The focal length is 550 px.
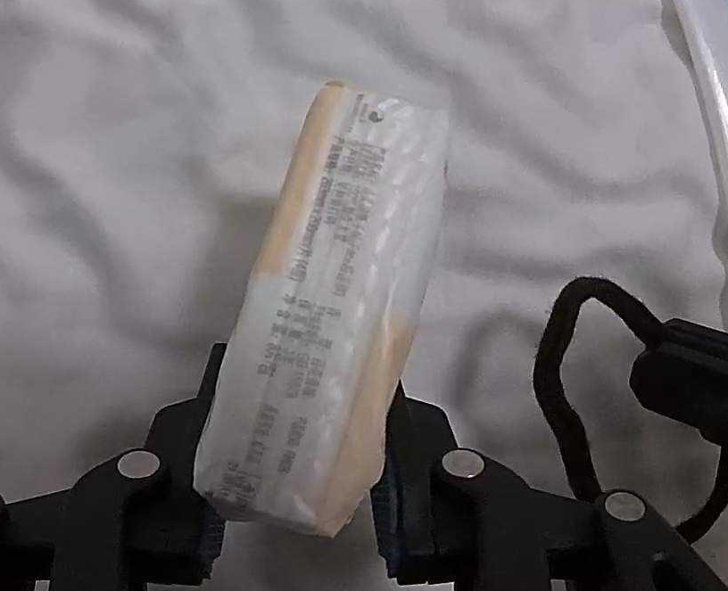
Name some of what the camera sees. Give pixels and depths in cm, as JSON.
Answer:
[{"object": "wrapped packet", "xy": [337, 307], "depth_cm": 7.4}, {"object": "white bedsheet", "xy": [23, 65], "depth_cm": 11.9}]

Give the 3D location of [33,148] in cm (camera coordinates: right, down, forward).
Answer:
(-8.4, -3.6, 11.9)

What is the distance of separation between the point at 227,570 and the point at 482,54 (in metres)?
0.16

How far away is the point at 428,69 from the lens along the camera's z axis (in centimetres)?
14.7

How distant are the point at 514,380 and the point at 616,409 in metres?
0.04

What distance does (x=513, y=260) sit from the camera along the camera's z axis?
5.86 inches

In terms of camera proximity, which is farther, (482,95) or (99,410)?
(482,95)

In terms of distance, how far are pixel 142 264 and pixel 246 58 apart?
62 millimetres

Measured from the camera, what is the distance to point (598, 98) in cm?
16.0

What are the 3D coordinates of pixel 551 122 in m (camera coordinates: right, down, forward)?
(0.058, -0.050, 0.155)

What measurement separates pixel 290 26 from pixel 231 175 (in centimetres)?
4.7

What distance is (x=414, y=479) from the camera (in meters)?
0.08

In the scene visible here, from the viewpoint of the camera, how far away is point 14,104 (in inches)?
4.64

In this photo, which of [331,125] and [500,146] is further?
[500,146]

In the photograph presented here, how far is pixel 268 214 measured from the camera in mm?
134

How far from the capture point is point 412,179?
0.260 ft

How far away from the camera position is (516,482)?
0.257 ft

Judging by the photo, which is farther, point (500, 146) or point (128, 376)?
point (500, 146)
